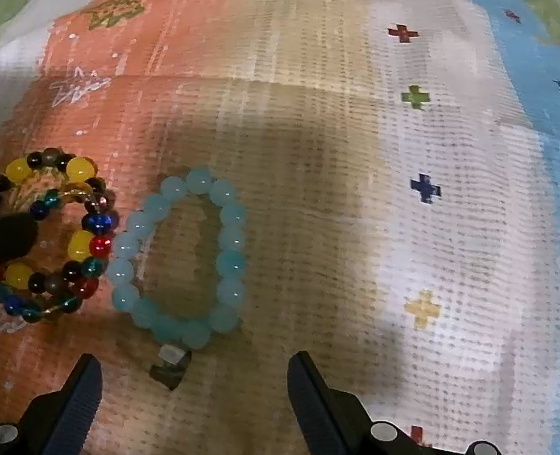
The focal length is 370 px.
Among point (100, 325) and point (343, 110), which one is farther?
point (343, 110)

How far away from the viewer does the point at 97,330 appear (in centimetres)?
13.0

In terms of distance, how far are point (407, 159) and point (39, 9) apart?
0.299m

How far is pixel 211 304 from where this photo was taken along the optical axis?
0.137m

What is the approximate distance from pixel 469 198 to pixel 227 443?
0.500ft

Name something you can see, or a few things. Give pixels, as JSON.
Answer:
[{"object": "blue bracelet", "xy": [230, 247]}, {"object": "yellow bracelet", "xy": [82, 168]}]

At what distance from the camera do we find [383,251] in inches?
5.94

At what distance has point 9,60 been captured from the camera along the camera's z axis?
183 millimetres

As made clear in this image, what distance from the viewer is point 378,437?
0.074 m

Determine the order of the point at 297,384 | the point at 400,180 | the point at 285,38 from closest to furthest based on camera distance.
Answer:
the point at 297,384 → the point at 400,180 → the point at 285,38

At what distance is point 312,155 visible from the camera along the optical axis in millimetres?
167

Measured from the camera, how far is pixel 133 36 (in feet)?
0.649

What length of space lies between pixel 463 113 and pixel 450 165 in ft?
0.132

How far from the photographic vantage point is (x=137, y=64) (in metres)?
0.188

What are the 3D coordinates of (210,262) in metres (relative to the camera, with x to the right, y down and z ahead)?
(-0.028, 0.014, 0.144)

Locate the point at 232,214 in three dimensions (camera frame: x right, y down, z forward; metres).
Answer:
(-0.020, -0.006, 0.153)

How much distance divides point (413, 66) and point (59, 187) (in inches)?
8.14

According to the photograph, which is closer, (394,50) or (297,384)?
(297,384)
